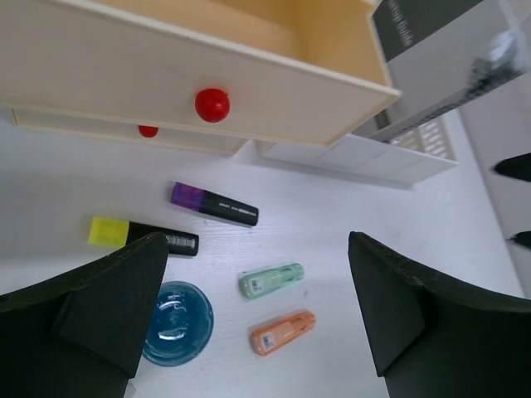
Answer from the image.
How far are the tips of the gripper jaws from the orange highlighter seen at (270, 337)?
approximately 238 millimeters
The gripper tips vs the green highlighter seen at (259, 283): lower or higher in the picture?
higher
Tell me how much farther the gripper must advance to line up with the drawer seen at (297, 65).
approximately 77 millimeters
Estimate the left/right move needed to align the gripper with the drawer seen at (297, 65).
right: 21 millimeters
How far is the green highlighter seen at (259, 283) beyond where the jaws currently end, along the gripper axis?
approximately 78 millimeters
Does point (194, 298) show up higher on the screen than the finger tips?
no
